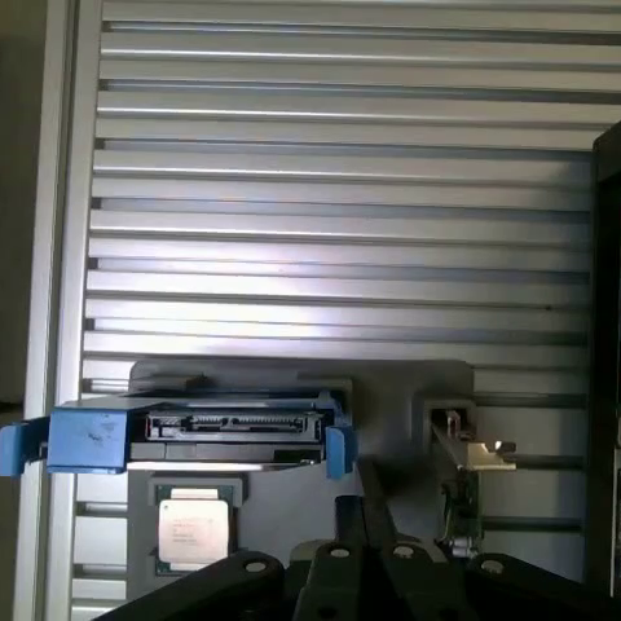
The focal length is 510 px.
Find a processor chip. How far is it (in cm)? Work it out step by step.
Pixel: (193, 527)
Edges: (158, 534), (228, 534)
Size in the image = 228 - 158 = 70 px
True size: about 4.2 cm
Distance = focal length * true size / size in the image = 510 * 4.2 / 70 = 30.6 cm
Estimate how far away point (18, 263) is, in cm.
119.1
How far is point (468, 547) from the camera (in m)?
0.25
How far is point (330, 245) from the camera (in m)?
0.33
